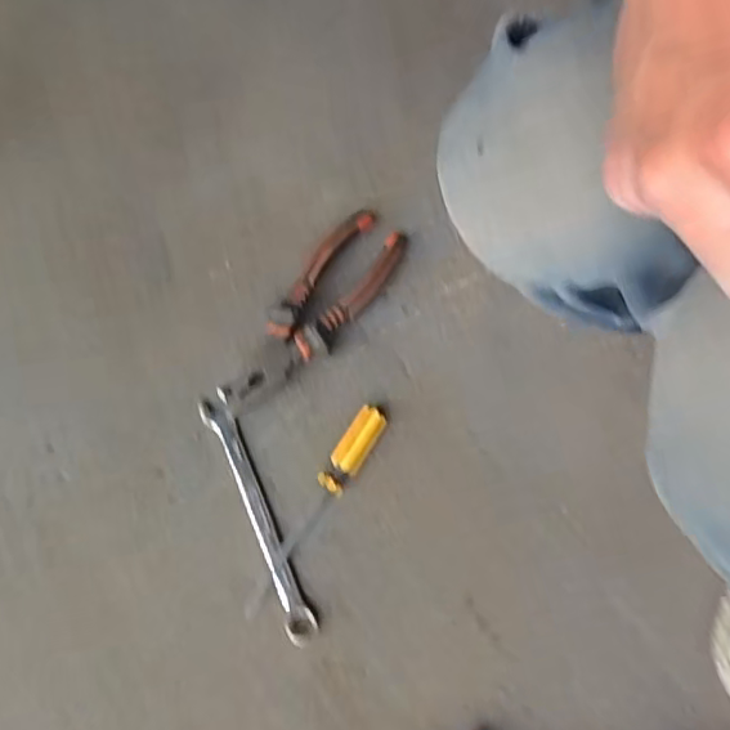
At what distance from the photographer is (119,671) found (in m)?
0.503

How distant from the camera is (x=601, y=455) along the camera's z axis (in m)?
0.572

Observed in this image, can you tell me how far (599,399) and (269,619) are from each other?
0.296 metres

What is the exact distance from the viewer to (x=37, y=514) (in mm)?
526

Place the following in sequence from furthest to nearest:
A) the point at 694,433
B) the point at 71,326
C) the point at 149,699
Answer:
the point at 71,326
the point at 149,699
the point at 694,433

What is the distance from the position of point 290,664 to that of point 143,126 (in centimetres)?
44.0

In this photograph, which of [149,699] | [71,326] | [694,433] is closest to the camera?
[694,433]

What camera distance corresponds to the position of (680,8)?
0.158 m

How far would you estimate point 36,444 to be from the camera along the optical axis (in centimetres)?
53.6

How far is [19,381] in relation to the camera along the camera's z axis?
1.808 ft

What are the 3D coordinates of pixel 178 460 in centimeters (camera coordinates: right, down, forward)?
(-13.9, 7.0, 54.0)

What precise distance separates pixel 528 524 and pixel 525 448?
5.5cm

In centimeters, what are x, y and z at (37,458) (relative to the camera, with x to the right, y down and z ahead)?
(-24.3, 6.9, 53.3)

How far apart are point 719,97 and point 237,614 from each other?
46.5cm

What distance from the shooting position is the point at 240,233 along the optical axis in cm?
59.1

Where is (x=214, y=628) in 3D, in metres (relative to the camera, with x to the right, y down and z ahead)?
(-0.105, 0.182, 0.515)

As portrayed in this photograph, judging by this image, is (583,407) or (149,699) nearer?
(149,699)

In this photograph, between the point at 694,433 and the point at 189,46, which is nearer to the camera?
the point at 694,433

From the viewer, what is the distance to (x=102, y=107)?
0.603 metres

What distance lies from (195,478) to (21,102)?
361 mm

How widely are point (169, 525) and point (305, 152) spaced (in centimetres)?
31.9

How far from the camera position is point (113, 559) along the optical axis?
0.524 meters

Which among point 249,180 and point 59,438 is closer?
point 59,438
